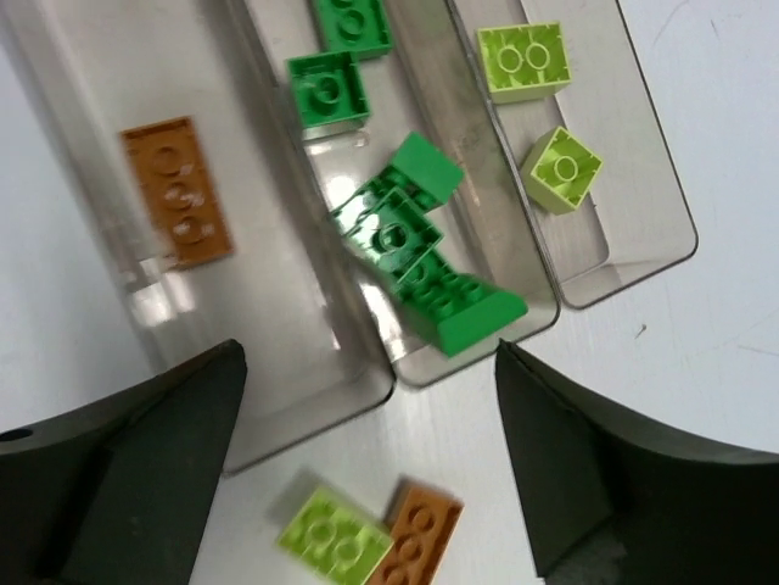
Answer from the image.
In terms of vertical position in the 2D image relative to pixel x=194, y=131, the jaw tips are further down.
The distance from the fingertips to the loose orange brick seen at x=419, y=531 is 14 centimeters.
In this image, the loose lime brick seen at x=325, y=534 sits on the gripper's left.
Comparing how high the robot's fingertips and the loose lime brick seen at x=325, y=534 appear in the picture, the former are higher.
